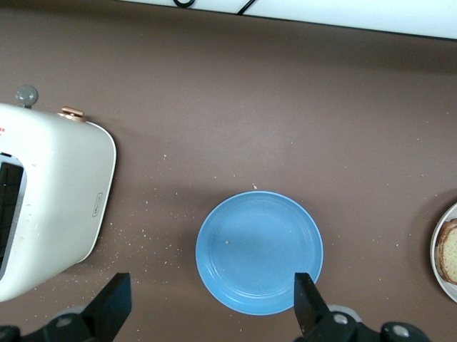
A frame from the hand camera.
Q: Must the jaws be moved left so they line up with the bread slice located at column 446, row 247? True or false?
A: False
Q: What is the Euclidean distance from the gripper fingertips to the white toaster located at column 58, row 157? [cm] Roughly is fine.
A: The fingertips are 24 centimeters from the white toaster located at column 58, row 157.
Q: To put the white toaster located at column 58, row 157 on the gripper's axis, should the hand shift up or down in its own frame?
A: In gripper coordinates, the vertical direction toward the white toaster located at column 58, row 157 is up.
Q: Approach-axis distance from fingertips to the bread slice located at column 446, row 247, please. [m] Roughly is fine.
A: Roughly 0.26 meters.
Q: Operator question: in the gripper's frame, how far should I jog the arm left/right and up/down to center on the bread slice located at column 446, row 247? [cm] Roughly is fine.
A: The in-plane displacement from the gripper axis to the bread slice located at column 446, row 247 amounts to 34 centimeters to the right and 7 centimeters down.
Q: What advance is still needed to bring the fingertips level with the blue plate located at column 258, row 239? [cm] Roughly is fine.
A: 28 centimeters along the approach axis.
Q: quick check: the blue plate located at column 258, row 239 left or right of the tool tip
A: Hmm, right.
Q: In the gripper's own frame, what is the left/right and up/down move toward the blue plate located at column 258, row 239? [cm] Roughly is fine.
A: To center the blue plate located at column 258, row 239 on the tool axis, the gripper moves 5 centimeters to the right and 7 centimeters down.
